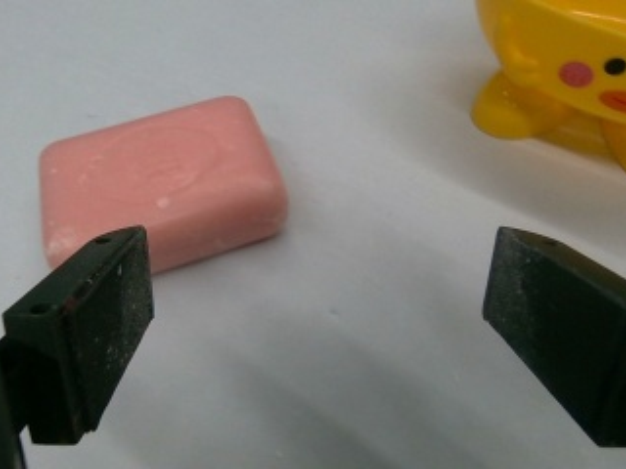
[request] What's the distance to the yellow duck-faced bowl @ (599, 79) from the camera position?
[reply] 0.135 m
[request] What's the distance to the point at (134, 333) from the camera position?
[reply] 0.083 m
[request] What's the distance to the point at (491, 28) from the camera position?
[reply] 0.151 m
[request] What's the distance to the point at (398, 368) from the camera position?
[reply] 0.130 m
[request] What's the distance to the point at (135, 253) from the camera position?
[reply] 0.085 m
